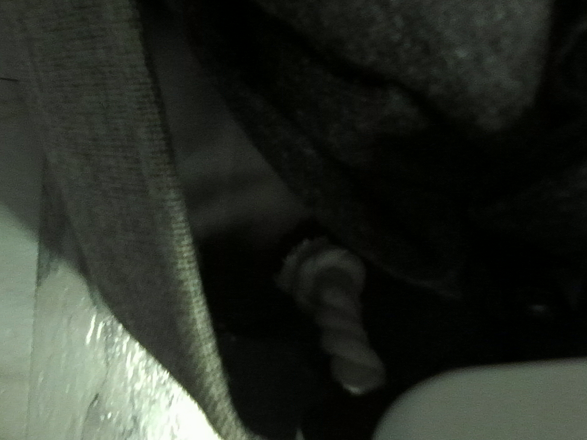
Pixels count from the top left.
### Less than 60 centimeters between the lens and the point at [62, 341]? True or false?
true

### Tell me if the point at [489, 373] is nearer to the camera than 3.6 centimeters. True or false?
false

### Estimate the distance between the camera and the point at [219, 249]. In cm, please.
roughly 27.9 centimeters

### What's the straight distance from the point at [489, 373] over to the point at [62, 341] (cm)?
roughly 22.5 centimeters

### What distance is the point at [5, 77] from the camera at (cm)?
roughly 24.5 centimeters

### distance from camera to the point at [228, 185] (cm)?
roughly 27.5 centimeters

